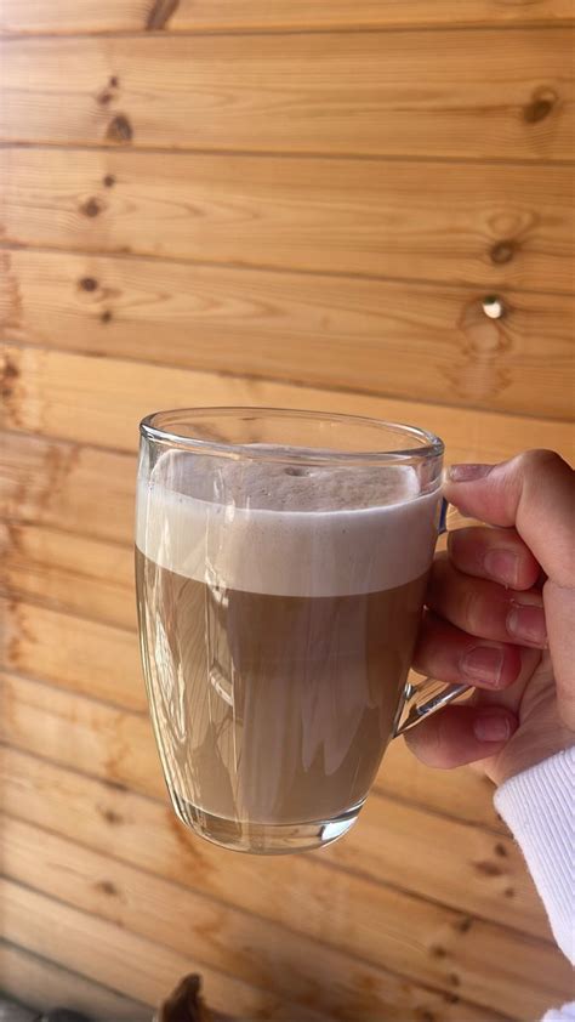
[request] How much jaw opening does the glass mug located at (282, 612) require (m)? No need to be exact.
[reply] 0.07m.
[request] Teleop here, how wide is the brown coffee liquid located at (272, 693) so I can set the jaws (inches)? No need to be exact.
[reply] 3in.
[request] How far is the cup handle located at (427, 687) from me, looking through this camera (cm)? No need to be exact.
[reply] 44cm.
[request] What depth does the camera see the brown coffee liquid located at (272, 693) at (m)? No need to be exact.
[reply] 0.38m.
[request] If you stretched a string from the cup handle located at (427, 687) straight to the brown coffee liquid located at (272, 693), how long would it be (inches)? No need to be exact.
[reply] 3in.
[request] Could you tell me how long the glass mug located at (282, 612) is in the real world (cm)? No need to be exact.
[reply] 12cm.
